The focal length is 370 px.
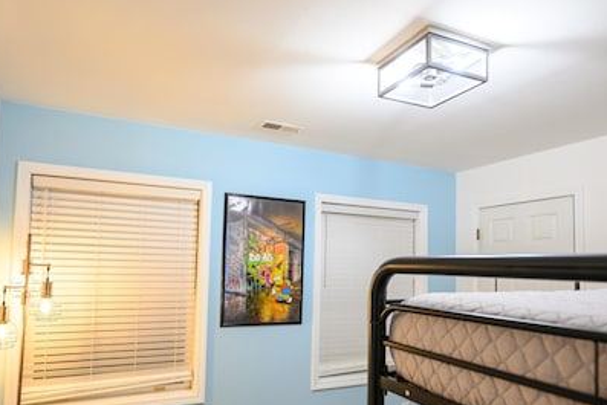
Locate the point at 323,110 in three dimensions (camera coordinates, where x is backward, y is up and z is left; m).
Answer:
(-2.20, 0.50, -0.10)

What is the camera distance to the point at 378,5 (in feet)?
4.46

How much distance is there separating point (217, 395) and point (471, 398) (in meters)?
1.97

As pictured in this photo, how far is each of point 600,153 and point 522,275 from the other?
2558 millimetres

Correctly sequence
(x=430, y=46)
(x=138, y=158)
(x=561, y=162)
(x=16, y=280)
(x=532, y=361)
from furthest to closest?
(x=561, y=162) → (x=138, y=158) → (x=16, y=280) → (x=430, y=46) → (x=532, y=361)

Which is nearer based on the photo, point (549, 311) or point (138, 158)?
point (549, 311)

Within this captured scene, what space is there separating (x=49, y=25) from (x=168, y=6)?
498 millimetres

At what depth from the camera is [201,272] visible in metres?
2.33

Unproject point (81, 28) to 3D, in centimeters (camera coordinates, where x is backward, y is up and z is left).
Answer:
(-144, 65, 86)

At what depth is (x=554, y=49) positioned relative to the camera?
1630mm

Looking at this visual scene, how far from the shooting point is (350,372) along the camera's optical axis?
2860 millimetres

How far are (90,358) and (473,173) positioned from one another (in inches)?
132

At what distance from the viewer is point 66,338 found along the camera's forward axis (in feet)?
6.39

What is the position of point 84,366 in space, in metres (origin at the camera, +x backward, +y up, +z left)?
(-1.97, -0.97, 1.30)

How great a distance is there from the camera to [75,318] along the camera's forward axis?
1983 mm

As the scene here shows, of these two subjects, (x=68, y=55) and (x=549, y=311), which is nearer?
(x=549, y=311)

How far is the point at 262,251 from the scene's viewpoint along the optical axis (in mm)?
2560

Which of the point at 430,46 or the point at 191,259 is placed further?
the point at 191,259

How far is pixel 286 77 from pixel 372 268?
186cm

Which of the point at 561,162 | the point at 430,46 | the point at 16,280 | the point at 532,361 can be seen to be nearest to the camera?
the point at 532,361

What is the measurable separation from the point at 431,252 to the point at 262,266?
1665 mm

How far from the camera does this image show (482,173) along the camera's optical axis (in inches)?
134

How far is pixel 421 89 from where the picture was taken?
5.96 ft
